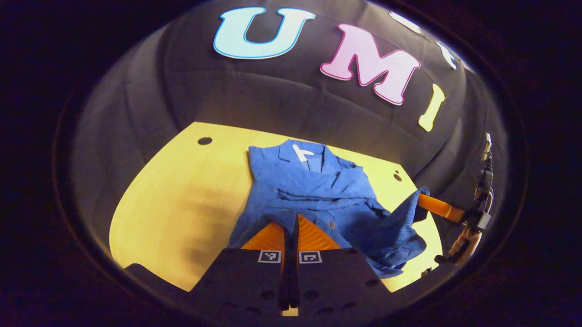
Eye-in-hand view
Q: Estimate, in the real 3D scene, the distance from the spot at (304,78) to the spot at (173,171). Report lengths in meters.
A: Approximately 0.504 m
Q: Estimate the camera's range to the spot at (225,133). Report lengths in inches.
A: Approximately 19.4 in
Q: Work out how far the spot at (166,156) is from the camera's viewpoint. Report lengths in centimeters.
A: Approximately 34.5 cm
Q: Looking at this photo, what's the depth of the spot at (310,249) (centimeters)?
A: Approximately 8.1 cm
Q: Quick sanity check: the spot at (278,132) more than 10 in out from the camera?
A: Yes
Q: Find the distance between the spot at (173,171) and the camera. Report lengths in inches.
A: Approximately 12.4 in
